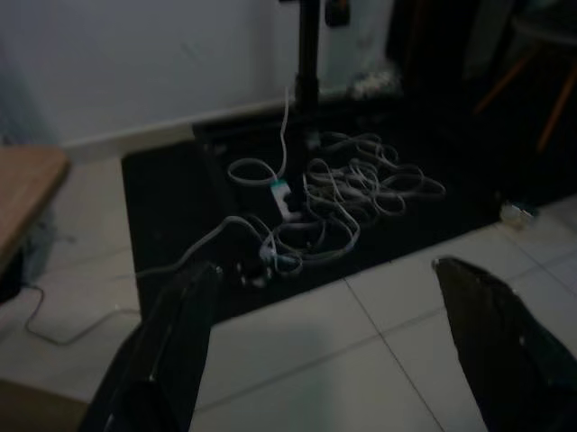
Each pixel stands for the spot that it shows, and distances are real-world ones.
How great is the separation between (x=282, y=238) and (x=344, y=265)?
0.21 m

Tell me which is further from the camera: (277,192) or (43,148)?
(277,192)

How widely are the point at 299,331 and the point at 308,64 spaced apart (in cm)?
92.0

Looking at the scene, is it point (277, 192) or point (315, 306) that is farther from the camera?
point (277, 192)

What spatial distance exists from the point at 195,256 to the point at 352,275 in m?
0.47

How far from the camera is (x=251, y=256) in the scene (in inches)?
38.62

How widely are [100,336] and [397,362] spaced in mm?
750

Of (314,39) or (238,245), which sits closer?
(238,245)

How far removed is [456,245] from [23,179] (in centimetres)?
111.5

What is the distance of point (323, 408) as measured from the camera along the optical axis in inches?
32.93

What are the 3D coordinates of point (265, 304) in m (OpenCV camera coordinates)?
(-0.076, 0.239, 1.003)

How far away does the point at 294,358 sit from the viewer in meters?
0.91

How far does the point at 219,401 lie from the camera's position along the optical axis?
0.86 m

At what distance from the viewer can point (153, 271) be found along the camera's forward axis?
1.09 meters

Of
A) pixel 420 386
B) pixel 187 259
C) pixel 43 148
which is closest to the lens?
pixel 43 148

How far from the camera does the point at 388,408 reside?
32.46 inches

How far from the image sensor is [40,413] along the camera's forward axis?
1.269 ft

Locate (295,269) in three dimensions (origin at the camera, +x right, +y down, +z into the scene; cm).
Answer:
(0.5, 15.4, 107.7)

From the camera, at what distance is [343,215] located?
1224 mm

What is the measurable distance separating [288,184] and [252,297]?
457mm

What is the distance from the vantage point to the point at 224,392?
34.38 inches

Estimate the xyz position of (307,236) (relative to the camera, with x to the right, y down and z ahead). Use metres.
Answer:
(0.045, 0.063, 1.164)

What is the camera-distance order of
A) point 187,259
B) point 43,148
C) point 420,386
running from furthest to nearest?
point 187,259
point 420,386
point 43,148
